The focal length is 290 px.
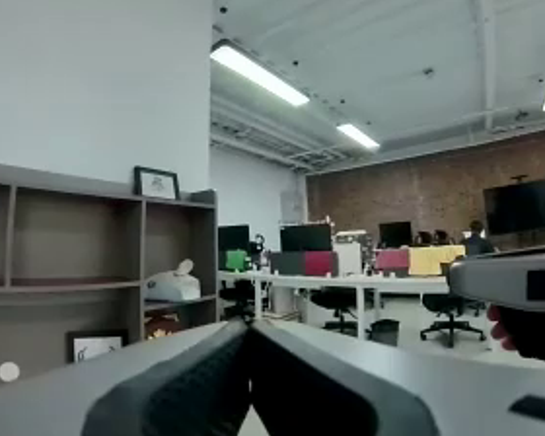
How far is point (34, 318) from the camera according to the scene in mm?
569

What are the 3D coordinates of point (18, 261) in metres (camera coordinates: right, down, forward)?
(-0.587, 0.125, 0.549)

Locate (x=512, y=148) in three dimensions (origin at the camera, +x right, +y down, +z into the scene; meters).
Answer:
(4.029, -0.996, 4.147)

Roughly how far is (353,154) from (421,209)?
154.5 centimetres

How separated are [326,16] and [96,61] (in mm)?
2029

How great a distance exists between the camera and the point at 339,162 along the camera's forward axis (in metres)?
5.397

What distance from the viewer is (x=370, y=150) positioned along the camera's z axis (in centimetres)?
511.4

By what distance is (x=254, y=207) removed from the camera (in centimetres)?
500.1

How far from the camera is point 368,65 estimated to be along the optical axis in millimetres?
2783

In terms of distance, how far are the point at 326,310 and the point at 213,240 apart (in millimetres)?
3296

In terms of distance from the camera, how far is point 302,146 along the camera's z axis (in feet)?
15.581

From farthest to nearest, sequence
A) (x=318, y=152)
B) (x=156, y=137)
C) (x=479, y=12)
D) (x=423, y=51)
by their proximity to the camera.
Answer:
(x=318, y=152), (x=423, y=51), (x=479, y=12), (x=156, y=137)

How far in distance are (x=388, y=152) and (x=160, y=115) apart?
16.073 ft

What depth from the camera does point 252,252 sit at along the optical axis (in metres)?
3.852

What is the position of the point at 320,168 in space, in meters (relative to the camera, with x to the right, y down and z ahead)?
(0.899, -0.913, 5.417)

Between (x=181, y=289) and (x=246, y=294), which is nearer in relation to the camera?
(x=181, y=289)

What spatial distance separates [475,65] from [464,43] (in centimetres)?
53.9

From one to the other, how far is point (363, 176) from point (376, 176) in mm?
255

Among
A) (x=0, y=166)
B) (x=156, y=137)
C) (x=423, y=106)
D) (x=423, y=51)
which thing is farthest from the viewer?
(x=423, y=106)

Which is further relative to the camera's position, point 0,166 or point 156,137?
point 156,137

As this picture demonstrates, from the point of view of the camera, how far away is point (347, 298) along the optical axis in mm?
3080

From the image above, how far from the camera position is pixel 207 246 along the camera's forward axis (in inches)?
36.03

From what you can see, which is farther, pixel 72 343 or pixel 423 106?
pixel 423 106
